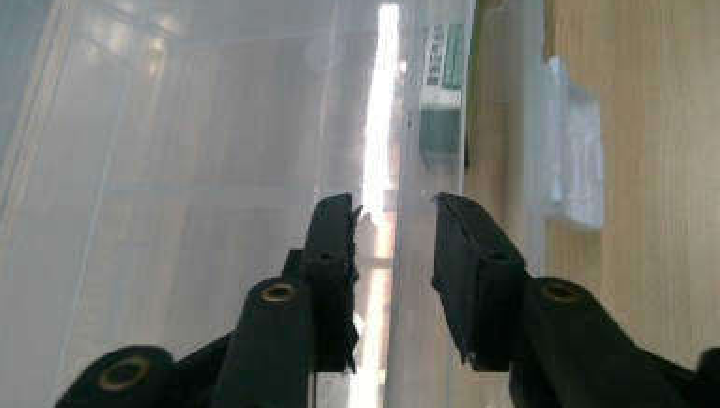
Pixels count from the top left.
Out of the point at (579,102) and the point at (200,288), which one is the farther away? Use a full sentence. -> Checking the point at (579,102) against the point at (200,288), the farther from the camera turns out to be the point at (200,288).
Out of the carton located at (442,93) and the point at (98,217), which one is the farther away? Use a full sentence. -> Checking the carton located at (442,93) against the point at (98,217), the farther from the camera turns out to be the point at (98,217).
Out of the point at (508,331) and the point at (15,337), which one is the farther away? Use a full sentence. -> Checking the point at (508,331) against the point at (15,337), the farther from the camera turns out to be the point at (15,337).
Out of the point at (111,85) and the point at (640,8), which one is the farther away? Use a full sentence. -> Checking the point at (111,85) against the point at (640,8), the farther from the camera turns out to be the point at (111,85).
